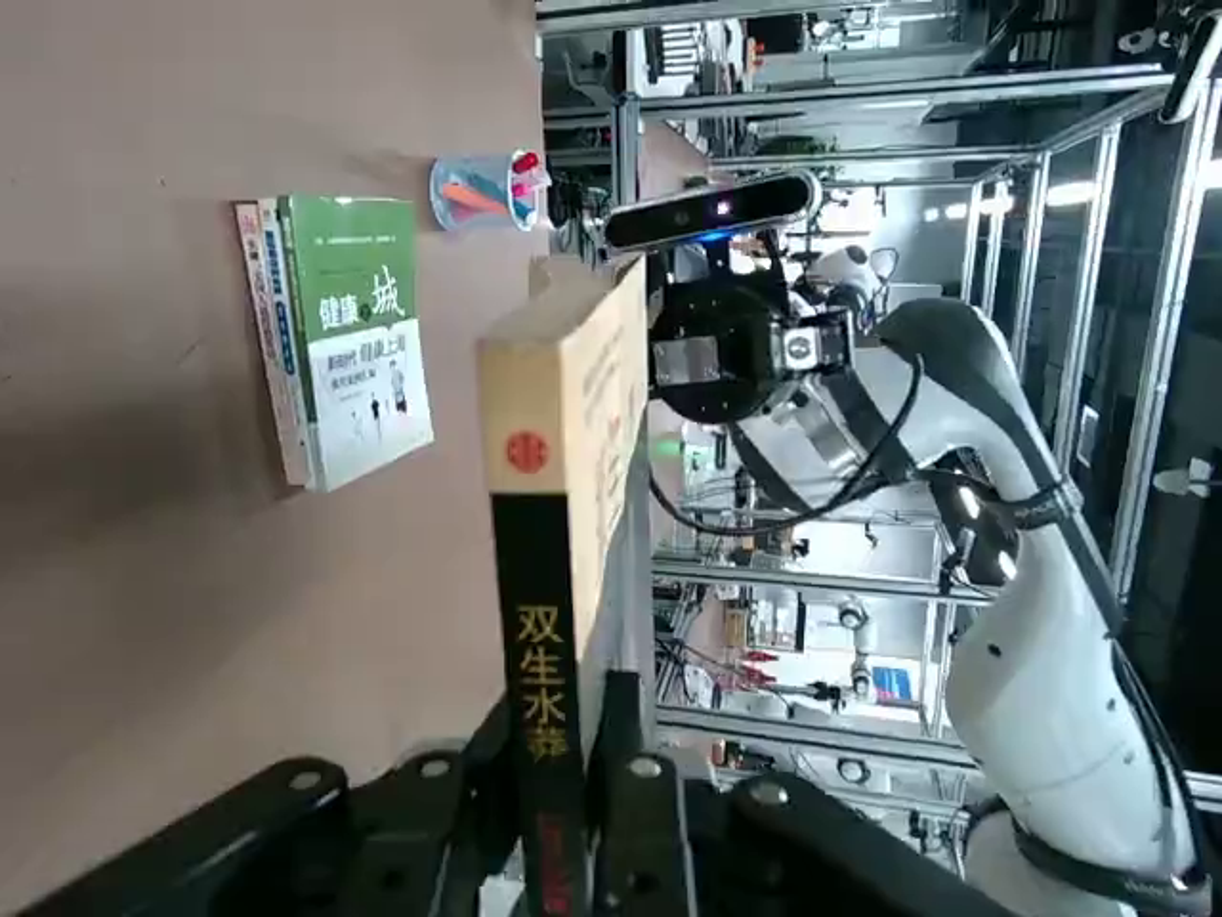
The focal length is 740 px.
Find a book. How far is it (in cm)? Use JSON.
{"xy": [350, 247], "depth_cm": 62.9}
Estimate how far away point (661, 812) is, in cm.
9.7
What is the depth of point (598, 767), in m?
0.117
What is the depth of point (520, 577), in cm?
10.2
